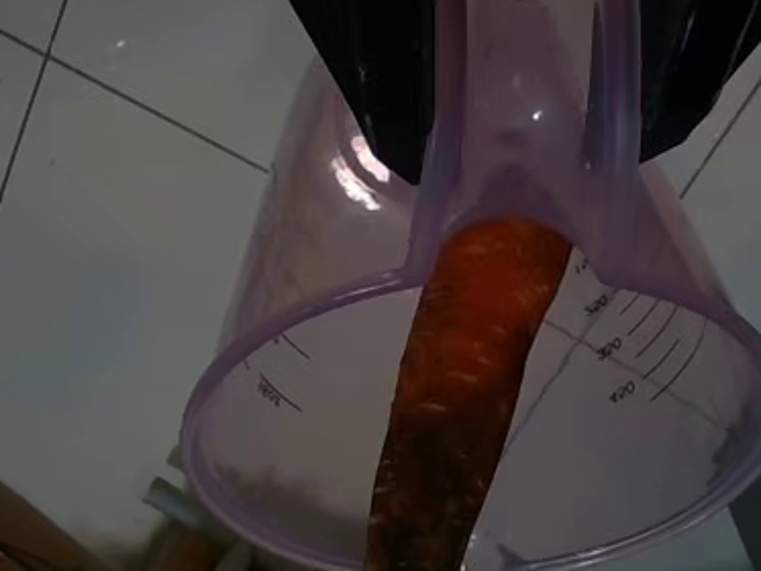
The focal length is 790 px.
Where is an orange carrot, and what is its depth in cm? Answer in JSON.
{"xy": [453, 392], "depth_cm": 8.8}
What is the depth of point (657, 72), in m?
0.081
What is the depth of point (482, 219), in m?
0.087
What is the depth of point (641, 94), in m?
0.084
